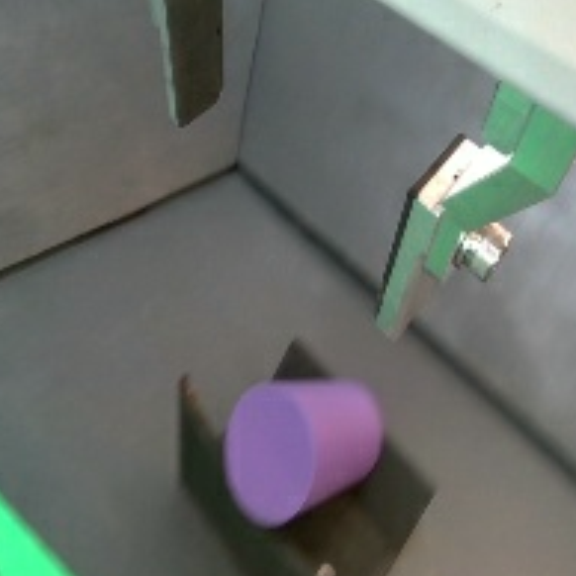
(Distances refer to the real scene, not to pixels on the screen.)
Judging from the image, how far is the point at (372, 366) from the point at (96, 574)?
23.4 cm
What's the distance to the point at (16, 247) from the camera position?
37.8 cm
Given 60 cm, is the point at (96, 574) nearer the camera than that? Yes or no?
Yes
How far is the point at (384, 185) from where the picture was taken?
45.0 cm
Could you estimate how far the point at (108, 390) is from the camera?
33.0 cm
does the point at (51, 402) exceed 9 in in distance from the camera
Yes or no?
Yes
